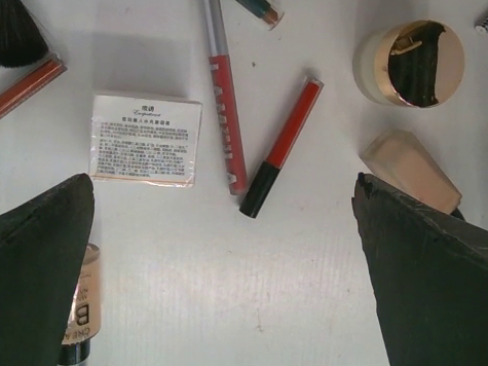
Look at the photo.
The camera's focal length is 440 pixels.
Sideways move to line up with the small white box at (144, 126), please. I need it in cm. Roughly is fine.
left 4 cm
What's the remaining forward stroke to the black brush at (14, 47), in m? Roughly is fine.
about 0.12 m
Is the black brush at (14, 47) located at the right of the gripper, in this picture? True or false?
false
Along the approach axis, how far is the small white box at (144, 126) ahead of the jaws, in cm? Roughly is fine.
about 7 cm
